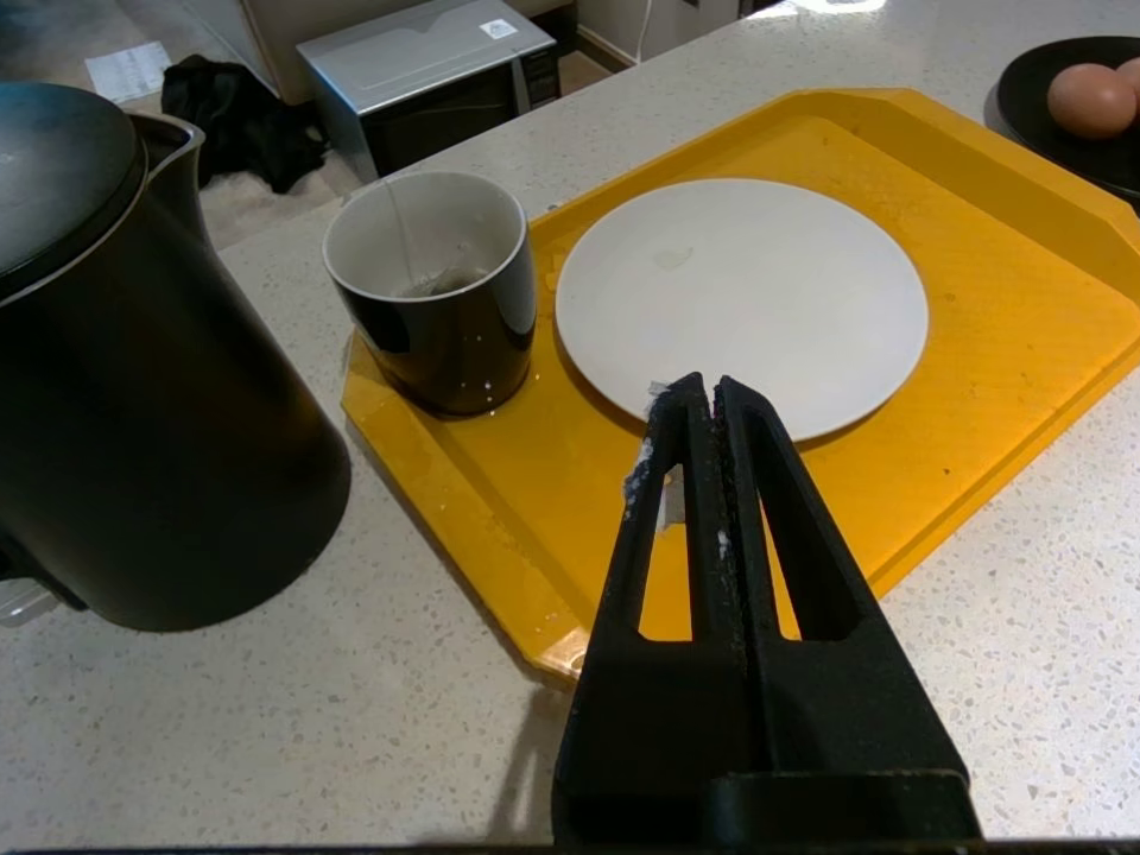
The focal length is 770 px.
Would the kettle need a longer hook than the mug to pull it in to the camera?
no

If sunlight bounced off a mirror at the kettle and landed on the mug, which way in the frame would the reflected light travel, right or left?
right

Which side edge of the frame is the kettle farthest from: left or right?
right

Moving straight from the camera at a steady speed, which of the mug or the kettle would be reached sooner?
the kettle

